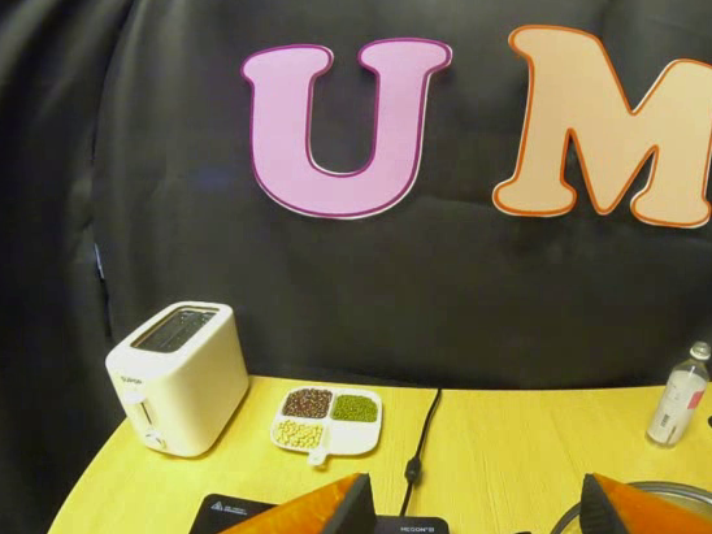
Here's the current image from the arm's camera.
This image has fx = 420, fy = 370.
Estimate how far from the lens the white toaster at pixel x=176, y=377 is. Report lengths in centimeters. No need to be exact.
about 43 centimeters
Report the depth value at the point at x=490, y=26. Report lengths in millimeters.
about 430 millimeters
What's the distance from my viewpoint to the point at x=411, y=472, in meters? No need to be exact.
about 0.41 meters
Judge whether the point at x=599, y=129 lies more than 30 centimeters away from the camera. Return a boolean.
true
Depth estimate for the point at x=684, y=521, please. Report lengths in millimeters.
about 69 millimeters
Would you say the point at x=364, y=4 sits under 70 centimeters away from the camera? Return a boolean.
true
